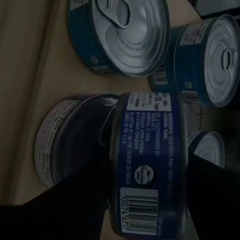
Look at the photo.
Seen from the wrist camera, the blue-labelled tin seen at (146, 144) sits off the gripper axis vertically, at 1.6 cm up.
